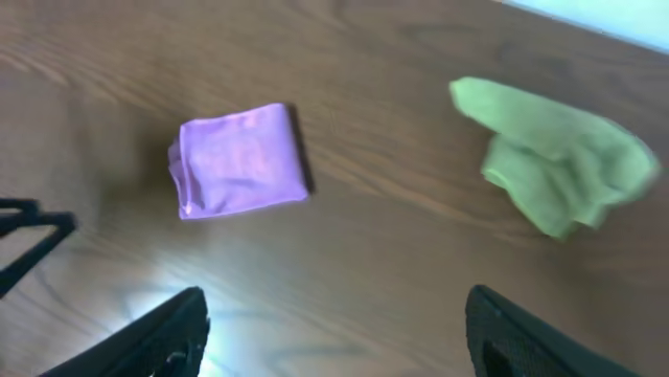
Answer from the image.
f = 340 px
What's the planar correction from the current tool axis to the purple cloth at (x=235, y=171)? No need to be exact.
It's 12 cm to the left and 9 cm down.
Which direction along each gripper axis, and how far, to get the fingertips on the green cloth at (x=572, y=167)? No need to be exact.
In gripper coordinates, the offset from the fingertips to the green cloth at (x=572, y=167) is 30 cm to the right, 8 cm down and 32 cm forward.
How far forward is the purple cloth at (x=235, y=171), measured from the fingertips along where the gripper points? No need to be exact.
Around 33 cm forward.
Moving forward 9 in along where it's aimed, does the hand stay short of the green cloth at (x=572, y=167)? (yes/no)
Yes.
